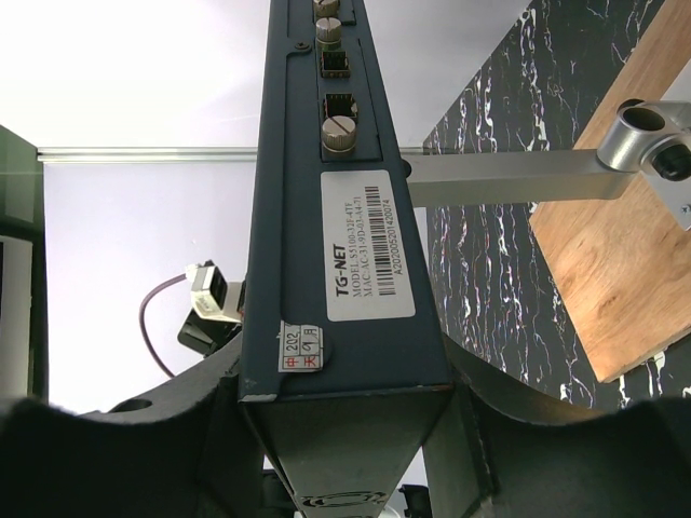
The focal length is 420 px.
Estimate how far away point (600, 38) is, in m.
0.431
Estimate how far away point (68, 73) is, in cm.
72.1
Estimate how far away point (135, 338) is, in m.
1.033
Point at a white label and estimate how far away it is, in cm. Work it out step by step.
Location: (368, 280)
Edge pixels: (324, 247), (401, 243)
Apparent span = √((401 − 324)² + (247 − 243)²) = 77 px
True span ≈ 2.0 cm
Depth = focal length × true span / apparent span = 420 × 2.0 / 77 = 10.9 cm
